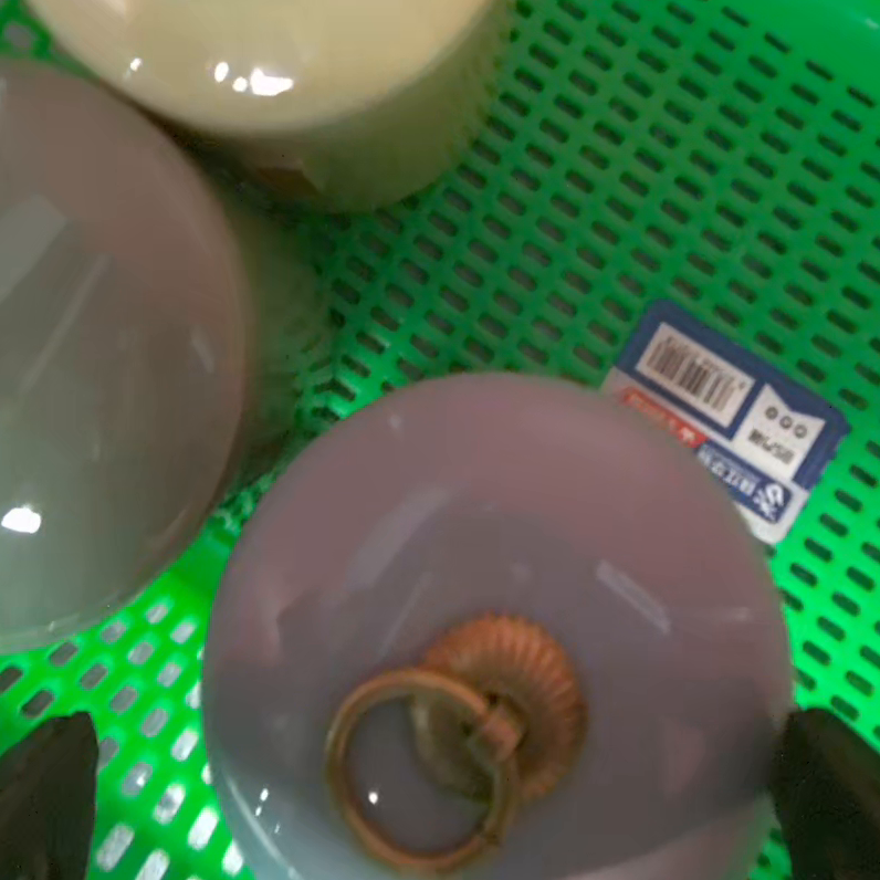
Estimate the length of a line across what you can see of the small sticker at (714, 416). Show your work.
True size ~ 5.5 cm
Edge pixels: (621, 353), (815, 485)
Size in the image = sqrt((815 - 621)**2 + (485 - 353)**2) = 235 px
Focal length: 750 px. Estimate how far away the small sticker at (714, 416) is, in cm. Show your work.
Depth = focal length * true size / size in the image = 750 * 5.5 / 235 = 17.6 cm
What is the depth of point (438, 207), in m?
0.188
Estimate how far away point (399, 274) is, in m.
0.188
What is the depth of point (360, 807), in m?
0.090
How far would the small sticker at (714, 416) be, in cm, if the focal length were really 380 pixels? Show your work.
Depth = focal length * true size / size in the image = 380 * 5.5 / 235 = 8.9 cm
